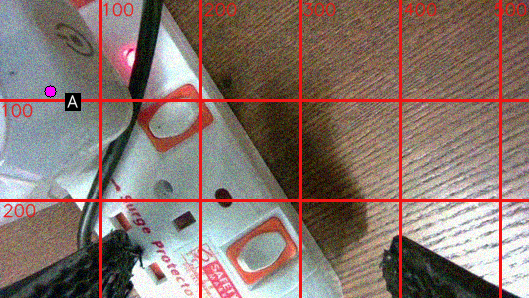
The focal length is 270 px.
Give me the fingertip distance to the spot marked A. 7.6cm
